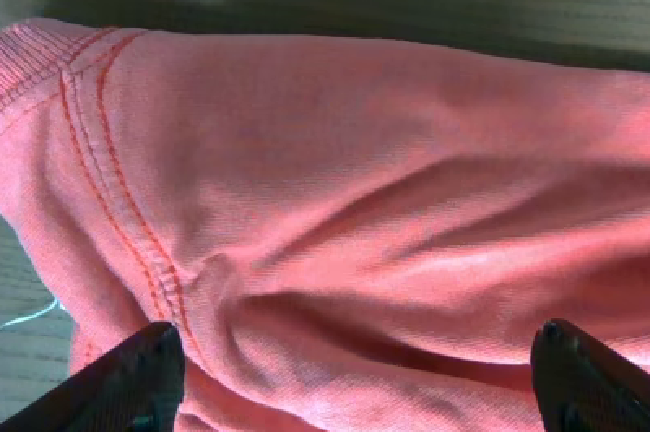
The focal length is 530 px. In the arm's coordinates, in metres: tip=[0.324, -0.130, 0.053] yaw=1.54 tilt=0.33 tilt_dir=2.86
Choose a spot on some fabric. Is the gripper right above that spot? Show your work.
Fabric: at (353, 202)
Going straight down, the gripper lands at: (340, 263)
Gap right in the image ~ 0.003 m
Gap up in the image ~ 0.017 m
Image right, in the arm's axes = (cos(yaw), sin(yaw)) = (cos(1.54), sin(1.54)) = (0.031, 1.000)
Image up, in the arm's axes = (-sin(yaw), cos(yaw)) = (-1.000, 0.031)
Move = gap right * image right + gap up * image up = 0.003 * (0.031, 1.000) + 0.017 * (-1.000, 0.031) = (-0.017, 0.004) m
New position = tip + move = (0.324, -0.130) + (-0.017, 0.004) = (0.307, -0.126) m
Distance to move = sqrt((-0.017)**2 + 0.004**2) = 0.017 m
Lined up (within 0.02 m)? 0.017 < 0.02, so yes
